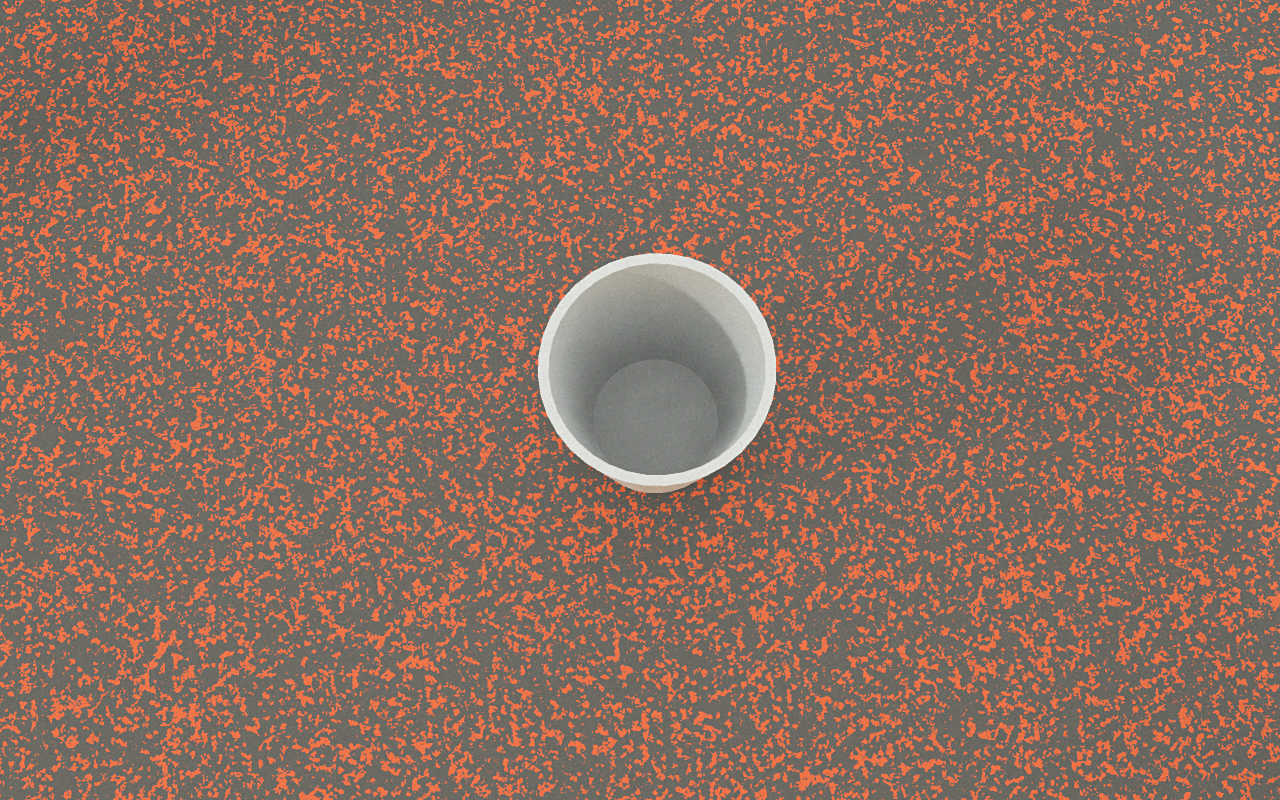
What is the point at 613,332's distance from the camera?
505 millimetres

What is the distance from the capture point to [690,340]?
0.514 meters

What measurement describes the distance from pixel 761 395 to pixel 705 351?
0.059 m

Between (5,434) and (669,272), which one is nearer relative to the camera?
(669,272)

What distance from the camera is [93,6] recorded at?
0.568 meters

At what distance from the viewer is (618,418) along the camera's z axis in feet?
1.751

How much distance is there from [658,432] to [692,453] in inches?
0.52

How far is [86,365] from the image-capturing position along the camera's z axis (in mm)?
542

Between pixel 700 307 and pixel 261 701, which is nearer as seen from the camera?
pixel 700 307

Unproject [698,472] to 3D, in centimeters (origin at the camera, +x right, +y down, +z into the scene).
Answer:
(1.6, 2.0, 45.2)

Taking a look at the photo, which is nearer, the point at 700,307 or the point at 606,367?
the point at 700,307

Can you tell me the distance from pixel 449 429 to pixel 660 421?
0.070 meters

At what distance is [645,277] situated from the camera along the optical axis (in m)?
0.474

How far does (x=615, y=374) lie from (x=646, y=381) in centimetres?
1.0

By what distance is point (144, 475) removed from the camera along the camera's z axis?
1.753ft

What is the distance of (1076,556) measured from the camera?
1.733 ft

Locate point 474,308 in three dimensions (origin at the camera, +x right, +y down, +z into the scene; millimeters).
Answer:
(-55, -31, 546)

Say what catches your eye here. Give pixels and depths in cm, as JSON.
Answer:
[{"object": "cup", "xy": [657, 370], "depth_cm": 53.7}]
